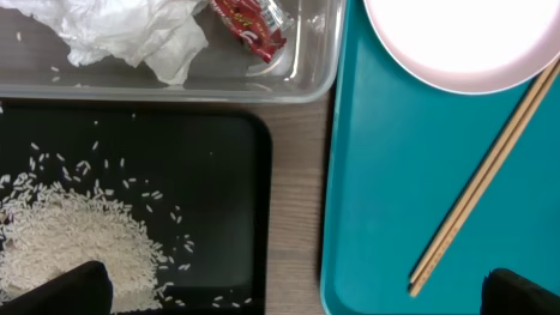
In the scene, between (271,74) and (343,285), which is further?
(343,285)

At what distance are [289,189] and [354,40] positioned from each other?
0.13m

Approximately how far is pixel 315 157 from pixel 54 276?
0.23m

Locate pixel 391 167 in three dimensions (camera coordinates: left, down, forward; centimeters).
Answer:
(-9.5, 0.8, 32.7)

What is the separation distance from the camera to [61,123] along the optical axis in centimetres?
30.4

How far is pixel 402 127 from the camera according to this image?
0.32 m

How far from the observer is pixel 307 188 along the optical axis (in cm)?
32.9

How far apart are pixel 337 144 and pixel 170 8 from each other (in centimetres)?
15.8

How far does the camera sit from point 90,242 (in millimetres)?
323

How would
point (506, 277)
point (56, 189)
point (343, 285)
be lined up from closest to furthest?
1. point (506, 277)
2. point (56, 189)
3. point (343, 285)

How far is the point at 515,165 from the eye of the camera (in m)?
0.33

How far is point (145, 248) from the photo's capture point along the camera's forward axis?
32.8 cm

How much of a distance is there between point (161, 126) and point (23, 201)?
0.404ft

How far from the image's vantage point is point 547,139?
330 mm

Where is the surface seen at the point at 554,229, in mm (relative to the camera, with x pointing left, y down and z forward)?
(-254, 67, 347)

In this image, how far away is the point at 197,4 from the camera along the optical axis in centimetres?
24.7

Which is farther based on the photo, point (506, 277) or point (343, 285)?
point (343, 285)

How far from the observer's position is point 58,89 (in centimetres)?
24.3

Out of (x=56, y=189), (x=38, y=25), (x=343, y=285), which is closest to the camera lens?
(x=38, y=25)

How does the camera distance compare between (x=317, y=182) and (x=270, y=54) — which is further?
(x=317, y=182)

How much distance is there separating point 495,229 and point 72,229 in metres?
0.36

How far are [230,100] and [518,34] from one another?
9.53 inches

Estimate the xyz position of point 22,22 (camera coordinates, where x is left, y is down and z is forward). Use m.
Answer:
(0.185, -0.097, 0.284)
